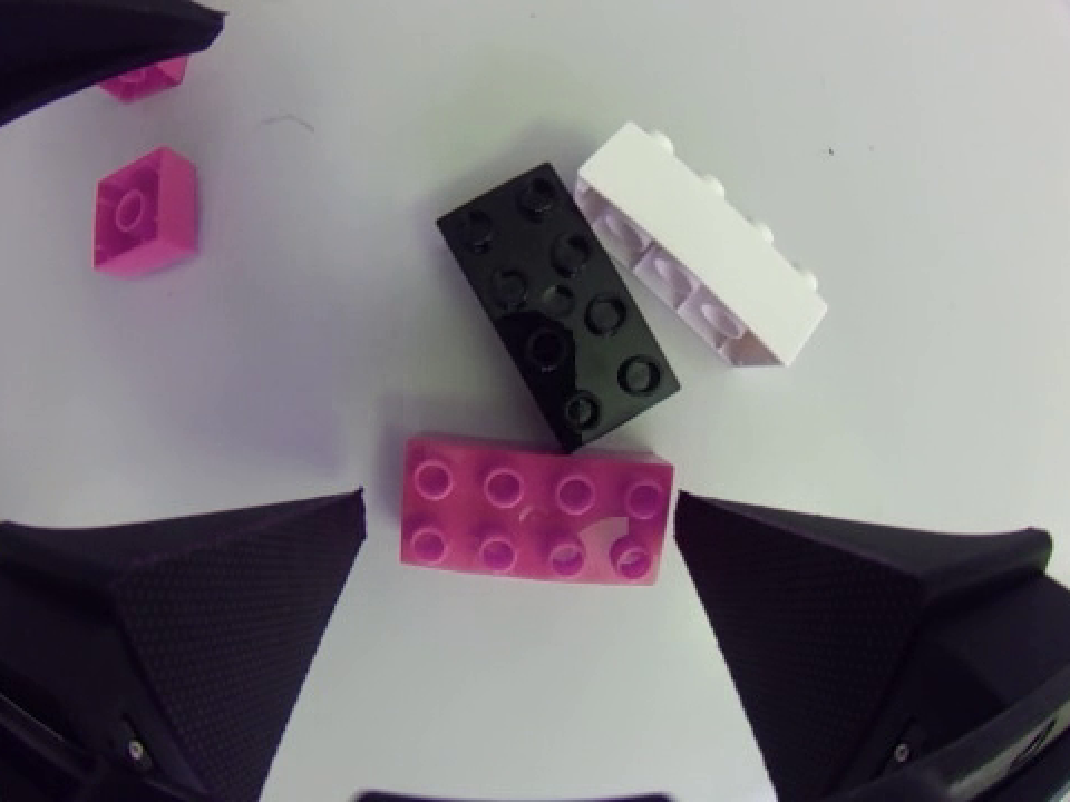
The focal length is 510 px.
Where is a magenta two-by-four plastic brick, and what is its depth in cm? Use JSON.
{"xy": [513, 513], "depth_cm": 11.2}
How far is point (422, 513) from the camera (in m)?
0.113
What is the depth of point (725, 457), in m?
0.134
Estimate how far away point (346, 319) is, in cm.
13.3
